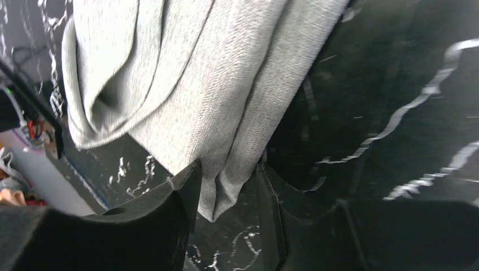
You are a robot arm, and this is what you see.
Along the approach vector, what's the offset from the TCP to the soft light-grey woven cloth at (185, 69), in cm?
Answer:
Roughly 4.8 cm.
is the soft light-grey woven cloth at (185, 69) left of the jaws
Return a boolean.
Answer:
True
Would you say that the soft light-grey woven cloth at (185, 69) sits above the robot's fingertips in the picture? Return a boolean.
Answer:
True.
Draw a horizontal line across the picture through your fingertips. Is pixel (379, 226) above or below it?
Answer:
Below.
